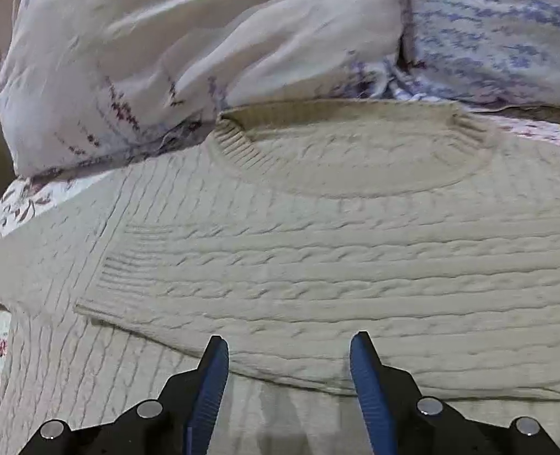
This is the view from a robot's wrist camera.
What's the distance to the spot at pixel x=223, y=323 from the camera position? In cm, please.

It's roughly 16.4 cm from the lens.

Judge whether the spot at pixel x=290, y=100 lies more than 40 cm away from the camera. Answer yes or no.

no

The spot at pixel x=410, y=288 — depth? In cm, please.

It's about 15.0 cm away.

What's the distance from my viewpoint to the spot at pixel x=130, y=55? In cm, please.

Approximately 23.2 cm.

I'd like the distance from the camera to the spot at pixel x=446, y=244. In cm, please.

Looks like 16.0 cm.

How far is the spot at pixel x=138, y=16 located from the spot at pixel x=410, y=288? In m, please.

It's about 0.264 m.

